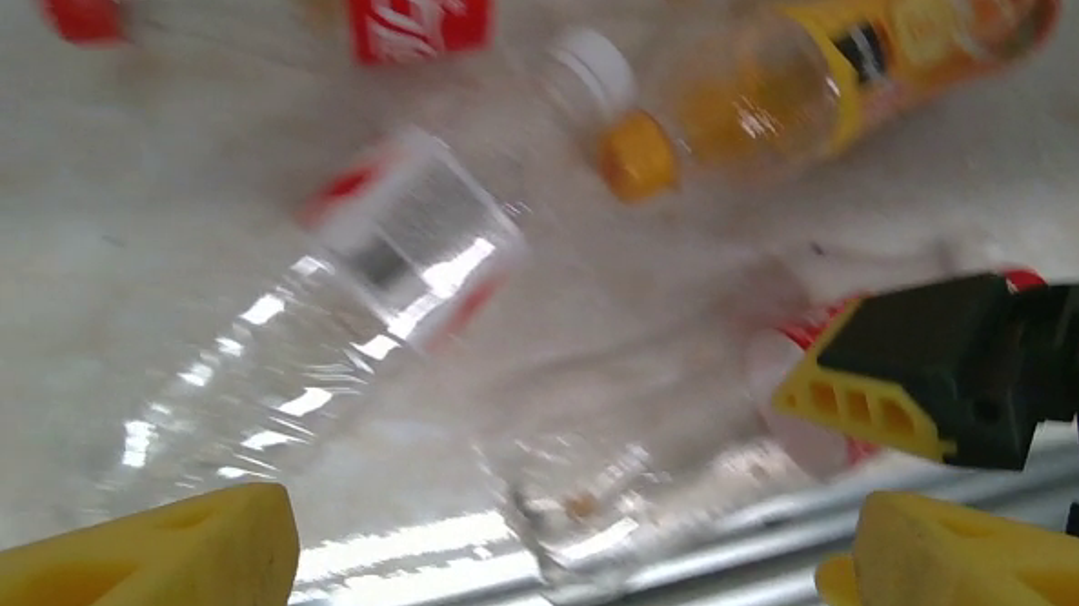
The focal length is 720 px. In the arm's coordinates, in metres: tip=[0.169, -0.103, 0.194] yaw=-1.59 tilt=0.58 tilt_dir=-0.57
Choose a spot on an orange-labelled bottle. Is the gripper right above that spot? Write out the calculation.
Orange-labelled bottle: at (857, 55)
Where the gripper would land: (413, 367)
Error right in the image: about 0.146 m
Error up in the image: about 0.114 m
Image right, in the arm's axes = (cos(yaw), sin(yaw)) = (cos(-1.59), sin(-1.59)) = (-0.019, -1.000)
Image up, in the arm's axes = (-sin(yaw), cos(yaw)) = (1.000, -0.019)
Move = error right * image right + error up * image up = 0.146 * (-0.019, -1.000) + 0.114 * (1.000, -0.019) = (0.111, -0.148) m
Goal = tip + move = (0.169, -0.103) + (0.111, -0.148) = (0.280, -0.251) m
Length of the move = sqrt(0.111^2 + (-0.148)^2) = 0.185 m
Lined up (within 0.02 m)? 0.185 >= 0.02, so no
